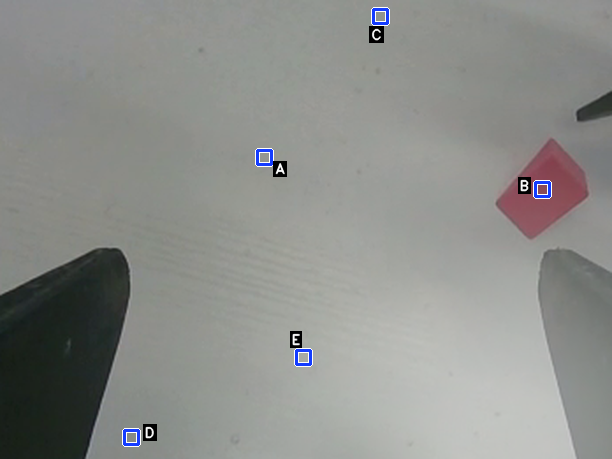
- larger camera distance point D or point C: point C
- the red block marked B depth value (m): 0.360
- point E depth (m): 0.334
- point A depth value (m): 0.346
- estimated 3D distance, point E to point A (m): 0.100
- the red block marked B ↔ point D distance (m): 0.237
